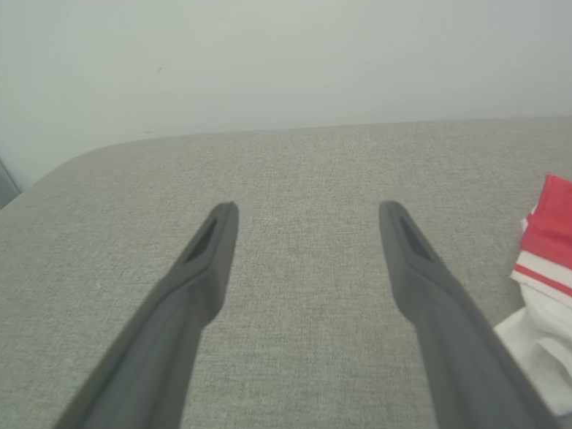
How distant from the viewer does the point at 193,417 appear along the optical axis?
0.183m

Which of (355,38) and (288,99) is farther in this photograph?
(288,99)

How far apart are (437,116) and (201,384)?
1.769 feet

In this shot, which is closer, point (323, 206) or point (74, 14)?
point (323, 206)

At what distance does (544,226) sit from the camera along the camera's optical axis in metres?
0.176

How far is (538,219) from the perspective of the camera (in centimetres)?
18.2

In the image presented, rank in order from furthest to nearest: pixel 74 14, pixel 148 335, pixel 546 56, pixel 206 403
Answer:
pixel 74 14, pixel 546 56, pixel 206 403, pixel 148 335

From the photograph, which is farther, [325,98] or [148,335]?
[325,98]

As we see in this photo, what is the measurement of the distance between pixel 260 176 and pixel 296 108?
0.296 m

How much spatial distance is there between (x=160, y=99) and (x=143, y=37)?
103 millimetres

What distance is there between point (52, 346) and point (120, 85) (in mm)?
516

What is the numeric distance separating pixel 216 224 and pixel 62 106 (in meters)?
0.718

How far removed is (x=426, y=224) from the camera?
253 mm

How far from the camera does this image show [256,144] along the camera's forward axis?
0.416 metres

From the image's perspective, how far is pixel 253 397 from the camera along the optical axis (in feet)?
0.606

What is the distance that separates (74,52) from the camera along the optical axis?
0.598 m

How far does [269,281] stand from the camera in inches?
9.32

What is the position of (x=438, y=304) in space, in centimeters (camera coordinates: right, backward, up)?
(3.1, -7.2, -1.8)

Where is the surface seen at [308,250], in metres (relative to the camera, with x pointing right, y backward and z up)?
(0.015, -0.253, -0.025)

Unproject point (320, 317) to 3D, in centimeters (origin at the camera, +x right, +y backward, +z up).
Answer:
(2.0, -21.0, -5.9)

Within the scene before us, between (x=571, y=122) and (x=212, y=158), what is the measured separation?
40.4 cm

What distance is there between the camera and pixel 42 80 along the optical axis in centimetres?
63.9

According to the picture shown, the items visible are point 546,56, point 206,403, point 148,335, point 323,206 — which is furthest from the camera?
point 546,56
